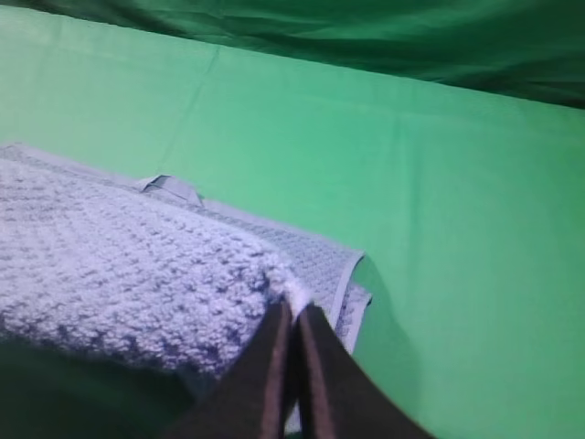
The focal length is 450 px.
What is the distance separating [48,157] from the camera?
49.4 cm

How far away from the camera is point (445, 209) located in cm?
42.6

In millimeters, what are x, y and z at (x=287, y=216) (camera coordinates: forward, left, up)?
(438, 4, -7)

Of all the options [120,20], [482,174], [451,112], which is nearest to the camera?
[482,174]

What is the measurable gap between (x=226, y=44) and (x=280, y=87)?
122mm

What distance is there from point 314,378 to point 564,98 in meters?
0.525

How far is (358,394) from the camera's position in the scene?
78 millimetres

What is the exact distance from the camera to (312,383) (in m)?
0.084

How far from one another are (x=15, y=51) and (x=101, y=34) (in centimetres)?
11.4

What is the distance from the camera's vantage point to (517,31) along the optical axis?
45.0cm

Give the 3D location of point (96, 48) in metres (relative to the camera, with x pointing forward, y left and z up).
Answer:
(0.571, 0.244, 0.201)

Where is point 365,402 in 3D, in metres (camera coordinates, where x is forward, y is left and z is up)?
(0.076, -0.012, -0.032)

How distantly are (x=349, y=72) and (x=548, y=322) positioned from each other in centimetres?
32.1

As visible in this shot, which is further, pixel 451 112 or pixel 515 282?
pixel 451 112

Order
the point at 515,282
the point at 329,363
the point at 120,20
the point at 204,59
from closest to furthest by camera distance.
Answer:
the point at 329,363, the point at 515,282, the point at 204,59, the point at 120,20

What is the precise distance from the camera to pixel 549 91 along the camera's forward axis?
0.497 metres

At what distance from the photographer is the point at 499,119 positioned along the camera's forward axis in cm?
46.8

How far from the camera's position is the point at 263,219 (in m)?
0.436

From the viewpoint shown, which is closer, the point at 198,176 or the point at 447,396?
the point at 447,396

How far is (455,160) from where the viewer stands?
45.0 centimetres

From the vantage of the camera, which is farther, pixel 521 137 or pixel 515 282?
pixel 521 137

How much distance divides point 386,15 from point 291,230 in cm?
25.6

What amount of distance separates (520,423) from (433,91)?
0.326 m
